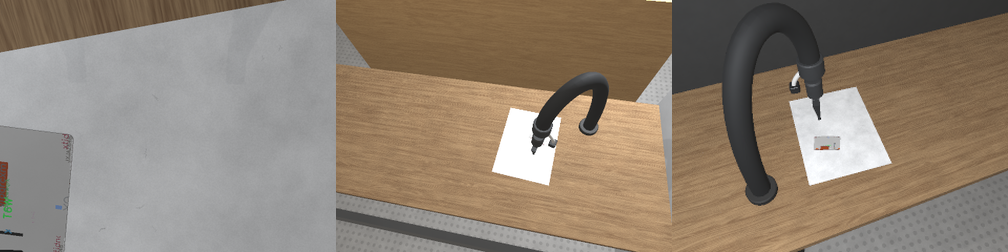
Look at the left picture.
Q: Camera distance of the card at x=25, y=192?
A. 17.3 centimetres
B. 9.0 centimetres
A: A.
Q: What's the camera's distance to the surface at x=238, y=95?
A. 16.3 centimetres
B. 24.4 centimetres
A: A.
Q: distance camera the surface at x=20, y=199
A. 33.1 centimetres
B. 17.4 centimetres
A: B.
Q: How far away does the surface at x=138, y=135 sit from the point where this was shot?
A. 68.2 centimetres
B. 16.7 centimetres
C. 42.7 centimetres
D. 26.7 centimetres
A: B.
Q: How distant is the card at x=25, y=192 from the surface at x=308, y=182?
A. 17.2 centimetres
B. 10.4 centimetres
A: A.
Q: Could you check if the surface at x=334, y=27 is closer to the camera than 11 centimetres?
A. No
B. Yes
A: A.
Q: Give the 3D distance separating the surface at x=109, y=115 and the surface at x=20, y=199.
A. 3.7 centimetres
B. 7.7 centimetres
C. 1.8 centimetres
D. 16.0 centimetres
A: B.
